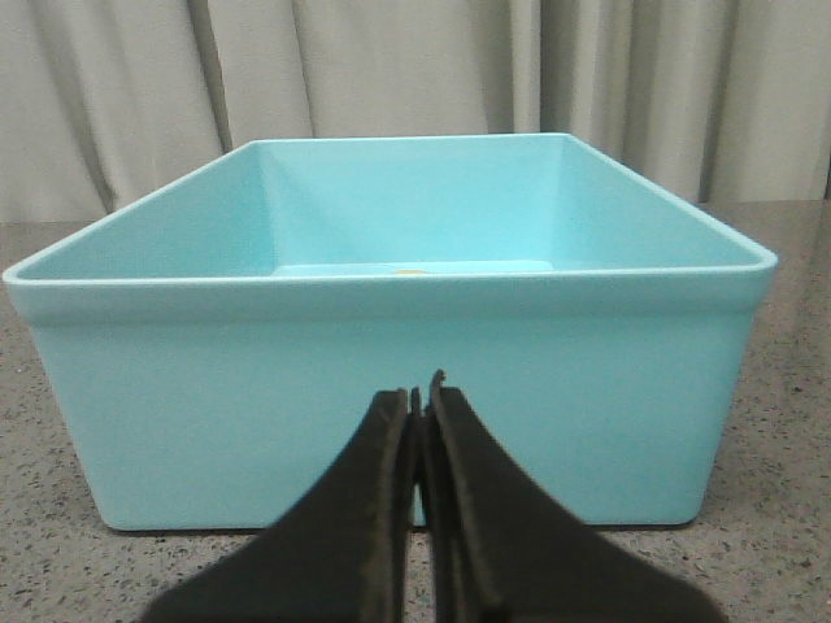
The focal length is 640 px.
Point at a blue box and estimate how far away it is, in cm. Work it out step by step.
Location: (221, 327)
Opposite edges: (33, 334), (750, 327)
Size in pixels = sqrt((750 - 33)**2 + (334 - 327)**2) = 717 px
Actual size ~ 21.8 cm
Depth = focal length * actual size / size in pixels = 640 * 21.8 / 717 = 19.5 cm
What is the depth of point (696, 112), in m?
0.67
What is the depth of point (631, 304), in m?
0.19
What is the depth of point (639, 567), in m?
0.06
